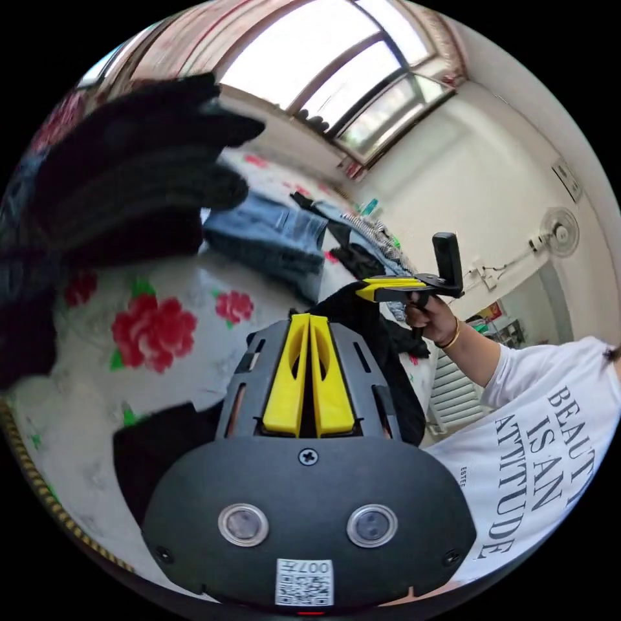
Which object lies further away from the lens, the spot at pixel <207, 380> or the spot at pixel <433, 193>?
spot at pixel <433, 193>
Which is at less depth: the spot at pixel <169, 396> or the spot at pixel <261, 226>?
spot at pixel <169, 396>
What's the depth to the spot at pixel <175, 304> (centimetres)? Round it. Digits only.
26
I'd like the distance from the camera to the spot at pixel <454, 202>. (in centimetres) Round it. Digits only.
122
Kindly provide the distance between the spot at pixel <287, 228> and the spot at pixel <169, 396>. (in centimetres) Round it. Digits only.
42
